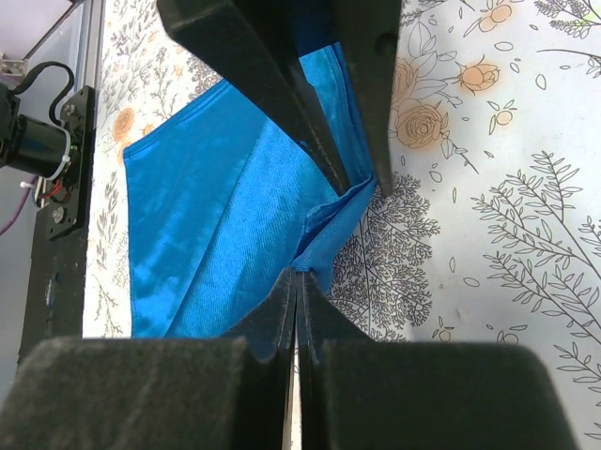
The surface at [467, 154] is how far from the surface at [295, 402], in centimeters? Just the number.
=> 16.6
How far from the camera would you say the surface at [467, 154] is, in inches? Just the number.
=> 7.7
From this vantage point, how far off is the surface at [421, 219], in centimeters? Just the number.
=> 20.0
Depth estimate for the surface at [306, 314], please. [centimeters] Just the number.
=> 9.5
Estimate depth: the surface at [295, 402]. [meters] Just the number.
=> 0.078
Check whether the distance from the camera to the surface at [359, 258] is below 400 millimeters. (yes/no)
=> yes
